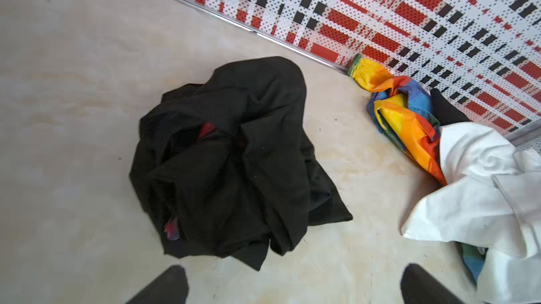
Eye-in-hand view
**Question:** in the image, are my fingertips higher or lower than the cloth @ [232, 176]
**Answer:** The fingertips are lower in the image.

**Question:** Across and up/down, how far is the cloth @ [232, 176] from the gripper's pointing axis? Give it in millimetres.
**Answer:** Move 56 millimetres left and 31 millimetres down.

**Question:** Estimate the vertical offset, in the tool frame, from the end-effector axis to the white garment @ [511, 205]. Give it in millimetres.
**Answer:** You'd move 134 millimetres down.

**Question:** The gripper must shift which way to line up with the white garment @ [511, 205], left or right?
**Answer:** Right, as far as I can tell.

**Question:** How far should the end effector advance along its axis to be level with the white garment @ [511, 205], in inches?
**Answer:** 8.0 inches or so.

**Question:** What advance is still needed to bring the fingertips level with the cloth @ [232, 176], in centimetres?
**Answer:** That'd be 12.4 centimetres.

